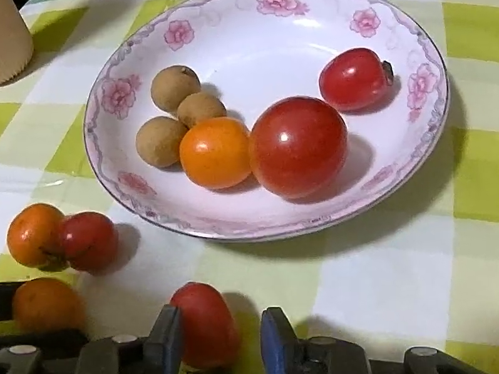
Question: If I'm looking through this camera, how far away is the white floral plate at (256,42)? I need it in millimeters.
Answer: 271 mm, roughly.

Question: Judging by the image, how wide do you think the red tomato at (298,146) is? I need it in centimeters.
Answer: Something like 4.0 cm.

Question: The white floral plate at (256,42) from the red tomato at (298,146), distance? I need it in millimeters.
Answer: The distance is about 120 mm.

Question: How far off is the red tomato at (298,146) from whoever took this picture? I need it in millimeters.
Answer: About 180 mm.

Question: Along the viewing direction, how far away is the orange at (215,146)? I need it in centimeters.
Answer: Its depth is about 20.2 cm.

